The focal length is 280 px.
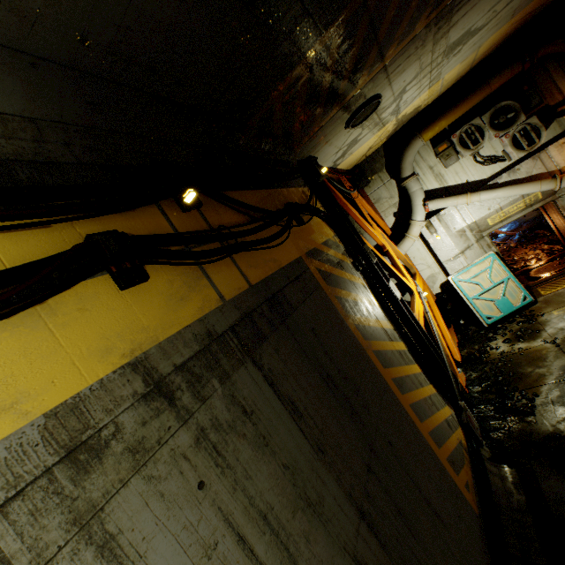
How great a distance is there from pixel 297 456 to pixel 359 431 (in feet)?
3.39

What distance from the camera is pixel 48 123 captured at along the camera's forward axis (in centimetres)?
186

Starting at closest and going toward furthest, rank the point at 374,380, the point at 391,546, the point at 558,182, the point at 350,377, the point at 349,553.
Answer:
1. the point at 349,553
2. the point at 391,546
3. the point at 350,377
4. the point at 374,380
5. the point at 558,182

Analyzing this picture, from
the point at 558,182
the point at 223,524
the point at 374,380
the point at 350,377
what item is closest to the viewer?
the point at 223,524

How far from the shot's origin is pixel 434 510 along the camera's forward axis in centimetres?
320

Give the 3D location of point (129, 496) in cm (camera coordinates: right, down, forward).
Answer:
(-71, 99, 131)

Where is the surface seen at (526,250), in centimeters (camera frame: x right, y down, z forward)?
(1069, -141, 1238)

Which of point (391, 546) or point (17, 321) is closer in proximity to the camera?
point (17, 321)

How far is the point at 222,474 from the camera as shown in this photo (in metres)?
1.67

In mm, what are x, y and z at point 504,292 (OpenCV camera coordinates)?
(7215, 330, 9180)

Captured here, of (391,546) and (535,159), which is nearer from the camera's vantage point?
(391,546)

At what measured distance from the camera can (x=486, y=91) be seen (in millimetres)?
8070

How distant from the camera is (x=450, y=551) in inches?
119

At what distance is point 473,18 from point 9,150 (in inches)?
284

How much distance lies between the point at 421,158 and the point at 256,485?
10.9 meters

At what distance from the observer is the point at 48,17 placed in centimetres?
153

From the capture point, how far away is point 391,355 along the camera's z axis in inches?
179

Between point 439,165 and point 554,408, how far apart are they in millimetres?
7576

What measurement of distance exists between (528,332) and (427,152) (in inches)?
252

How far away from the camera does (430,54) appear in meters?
5.30

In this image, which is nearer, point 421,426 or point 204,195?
point 204,195

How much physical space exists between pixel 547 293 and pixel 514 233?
24.6 feet

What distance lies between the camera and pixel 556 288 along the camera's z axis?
29.6 ft
